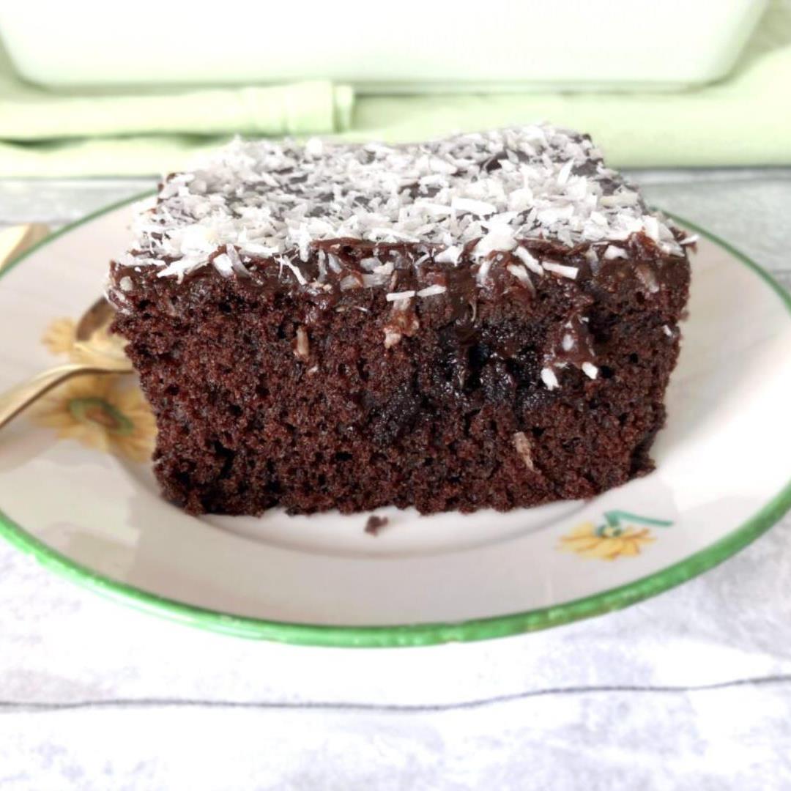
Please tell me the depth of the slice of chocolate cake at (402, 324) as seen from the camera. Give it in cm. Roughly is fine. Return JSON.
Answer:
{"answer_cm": 18}
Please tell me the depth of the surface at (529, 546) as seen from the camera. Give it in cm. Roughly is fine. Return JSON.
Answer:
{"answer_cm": 18}
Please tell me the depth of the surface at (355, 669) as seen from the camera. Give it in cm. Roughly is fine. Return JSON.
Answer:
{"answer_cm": 17}
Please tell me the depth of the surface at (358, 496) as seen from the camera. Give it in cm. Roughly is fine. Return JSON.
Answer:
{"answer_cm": 20}
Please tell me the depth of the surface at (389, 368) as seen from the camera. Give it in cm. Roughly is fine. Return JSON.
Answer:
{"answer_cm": 19}
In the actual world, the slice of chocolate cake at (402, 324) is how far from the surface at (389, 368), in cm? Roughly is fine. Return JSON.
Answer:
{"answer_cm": 1}
